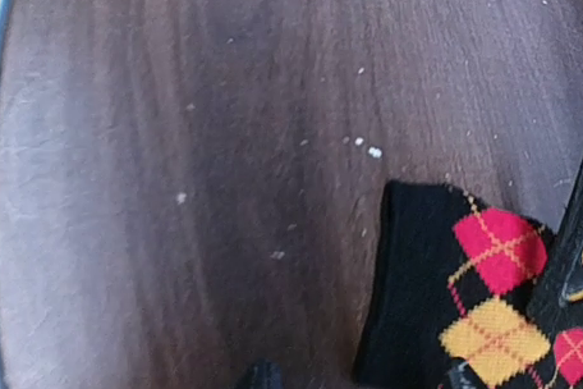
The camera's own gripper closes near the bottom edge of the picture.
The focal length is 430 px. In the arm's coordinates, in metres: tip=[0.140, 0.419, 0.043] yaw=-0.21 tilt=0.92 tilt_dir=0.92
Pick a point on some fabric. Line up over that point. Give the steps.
Fabric: pixel (462, 261)
Going straight down, the gripper lands at: (305, 365)
Offset right in the image ≈ 0.060 m
Offset up in the image ≈ 0.034 m
Image right, in the arm's axes = (cos(yaw), sin(yaw)) = (cos(-0.21), sin(-0.21)) = (0.978, -0.208)
Image up, in the arm's axes = (-sin(yaw), cos(yaw)) = (0.208, 0.978)
Move = offset right × image right + offset up × image up = 0.060 × (0.978, -0.208) + 0.034 × (0.208, 0.978) = (0.066, 0.021) m
New position = tip + move = (0.140, 0.419) + (0.066, 0.021) = (0.206, 0.440) m
Distance to move = √(0.066² + 0.021²) = 0.069 m
Already lined up (within 0.02 m)? 0.069 ≥ 0.02, so no
